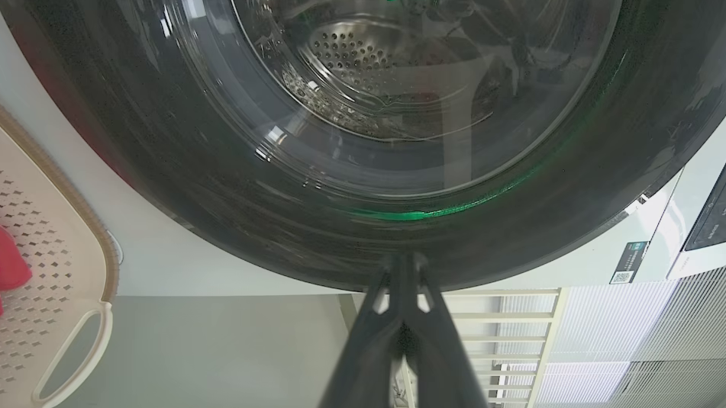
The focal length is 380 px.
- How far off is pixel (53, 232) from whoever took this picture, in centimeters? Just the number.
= 40
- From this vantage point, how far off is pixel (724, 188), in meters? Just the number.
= 0.30
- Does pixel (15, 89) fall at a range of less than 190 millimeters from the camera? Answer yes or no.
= no
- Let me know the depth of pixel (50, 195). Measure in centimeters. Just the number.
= 38
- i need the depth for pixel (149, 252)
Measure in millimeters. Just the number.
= 437
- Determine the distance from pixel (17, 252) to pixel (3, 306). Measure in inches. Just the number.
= 2
